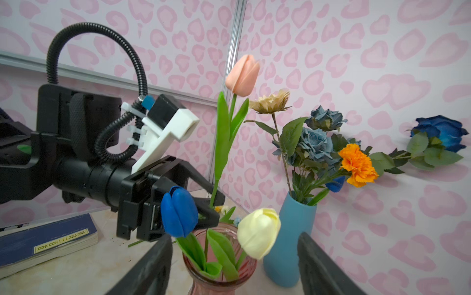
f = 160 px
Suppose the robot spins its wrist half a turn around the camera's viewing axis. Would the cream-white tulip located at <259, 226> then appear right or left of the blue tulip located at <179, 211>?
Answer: left
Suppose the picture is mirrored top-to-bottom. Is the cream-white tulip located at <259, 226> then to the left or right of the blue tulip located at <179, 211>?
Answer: right
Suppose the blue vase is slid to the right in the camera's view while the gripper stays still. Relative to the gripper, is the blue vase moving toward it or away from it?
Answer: away from it
